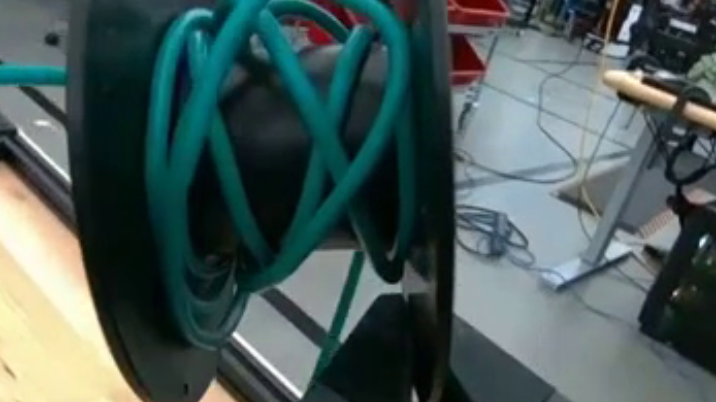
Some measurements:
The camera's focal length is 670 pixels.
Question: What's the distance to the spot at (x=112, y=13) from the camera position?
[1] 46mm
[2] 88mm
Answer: [2] 88mm

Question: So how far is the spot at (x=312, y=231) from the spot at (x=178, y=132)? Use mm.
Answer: 24mm.

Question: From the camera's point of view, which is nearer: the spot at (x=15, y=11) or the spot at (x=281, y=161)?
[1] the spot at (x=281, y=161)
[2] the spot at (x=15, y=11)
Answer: [1] the spot at (x=281, y=161)

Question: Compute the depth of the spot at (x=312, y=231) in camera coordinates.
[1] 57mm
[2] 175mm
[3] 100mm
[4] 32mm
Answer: [3] 100mm

